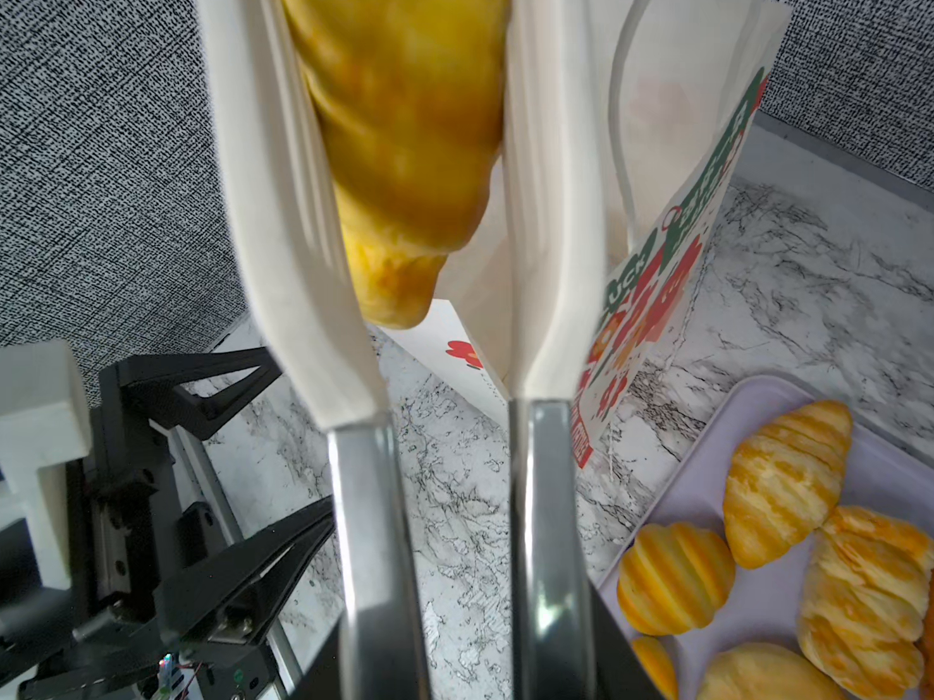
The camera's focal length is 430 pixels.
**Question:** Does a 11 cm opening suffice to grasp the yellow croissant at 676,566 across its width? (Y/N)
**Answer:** Y

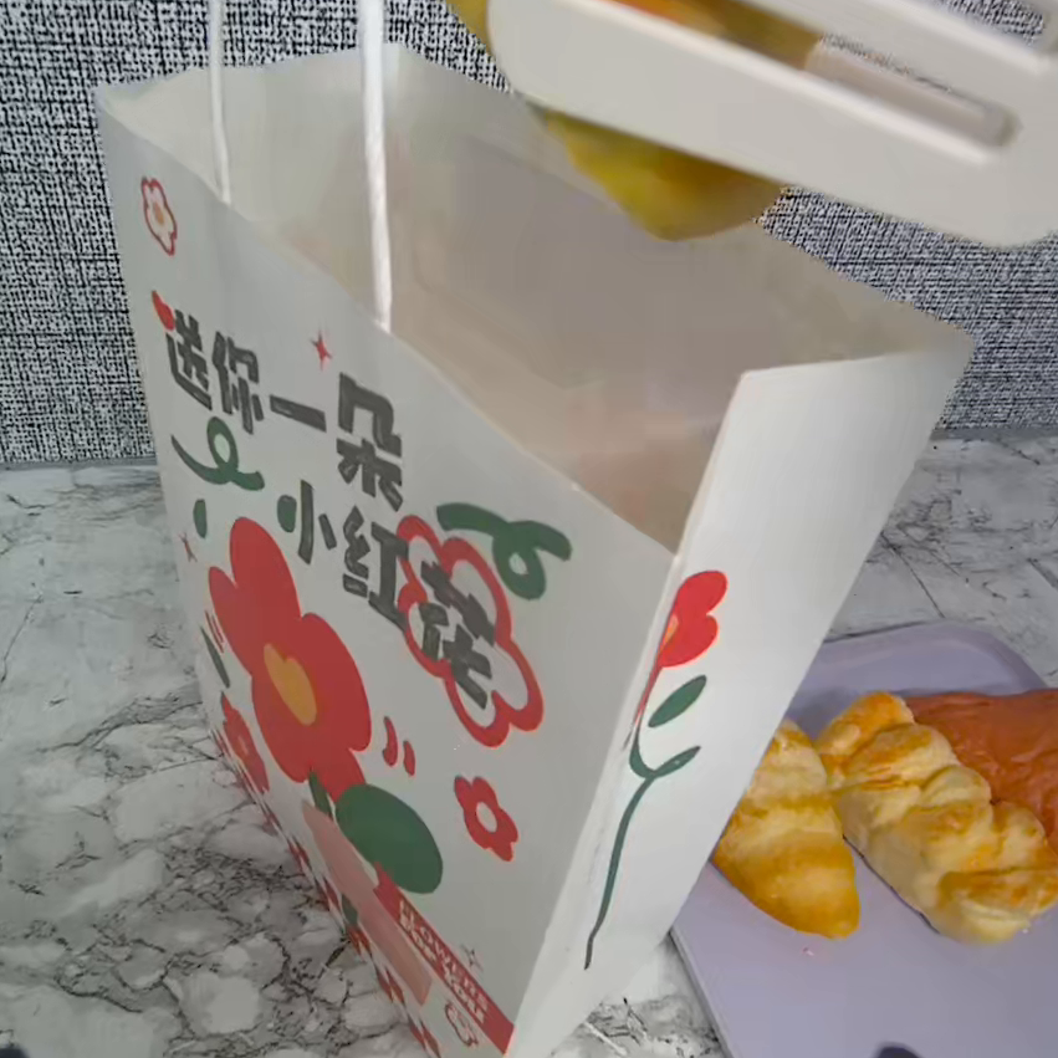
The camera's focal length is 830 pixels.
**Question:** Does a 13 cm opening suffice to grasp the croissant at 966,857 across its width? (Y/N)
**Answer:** Y

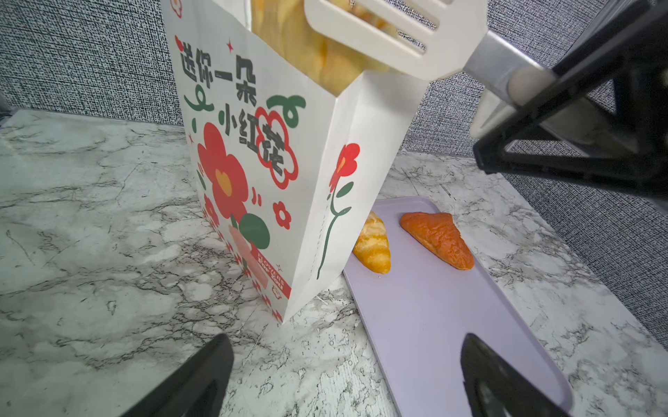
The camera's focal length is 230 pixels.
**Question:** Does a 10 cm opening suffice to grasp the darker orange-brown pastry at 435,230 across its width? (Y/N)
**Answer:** Y

